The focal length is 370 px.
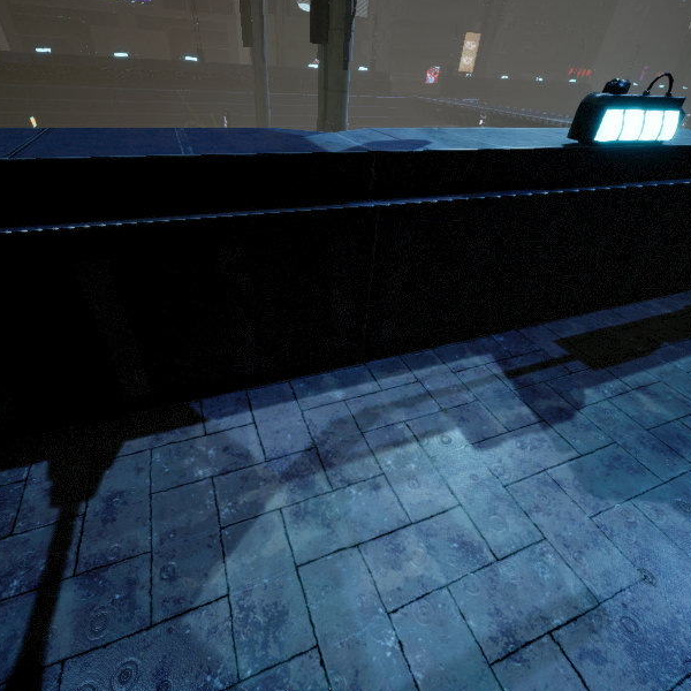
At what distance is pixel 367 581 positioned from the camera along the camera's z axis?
2272 mm

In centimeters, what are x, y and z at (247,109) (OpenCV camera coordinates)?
(-1000, -2371, 3707)

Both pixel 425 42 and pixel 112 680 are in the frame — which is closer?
pixel 112 680

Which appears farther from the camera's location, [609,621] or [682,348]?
[682,348]

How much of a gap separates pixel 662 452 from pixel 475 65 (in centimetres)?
5554

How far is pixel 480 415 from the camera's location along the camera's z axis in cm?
345

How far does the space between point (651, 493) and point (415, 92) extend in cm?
5678

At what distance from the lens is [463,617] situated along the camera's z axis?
84.9 inches

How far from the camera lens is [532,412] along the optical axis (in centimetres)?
352

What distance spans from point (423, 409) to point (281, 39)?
4677 cm

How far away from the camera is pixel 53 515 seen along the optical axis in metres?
2.45

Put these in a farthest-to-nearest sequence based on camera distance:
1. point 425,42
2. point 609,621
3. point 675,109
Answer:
point 425,42 → point 675,109 → point 609,621

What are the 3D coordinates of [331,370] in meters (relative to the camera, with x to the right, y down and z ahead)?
(-0.16, 0.26, 3.82)

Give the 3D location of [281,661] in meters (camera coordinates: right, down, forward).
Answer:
(-0.34, 1.68, 1.94)

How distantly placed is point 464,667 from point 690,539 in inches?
76.0

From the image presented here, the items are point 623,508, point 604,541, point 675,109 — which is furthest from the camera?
point 675,109

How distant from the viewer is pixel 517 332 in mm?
4607

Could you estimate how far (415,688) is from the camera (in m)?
1.89

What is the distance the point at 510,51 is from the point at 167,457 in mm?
72977

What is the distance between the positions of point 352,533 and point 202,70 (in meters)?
44.0

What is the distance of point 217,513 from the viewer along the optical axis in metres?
2.54

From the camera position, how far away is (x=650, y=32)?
78.2 metres

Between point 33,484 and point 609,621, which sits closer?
point 609,621
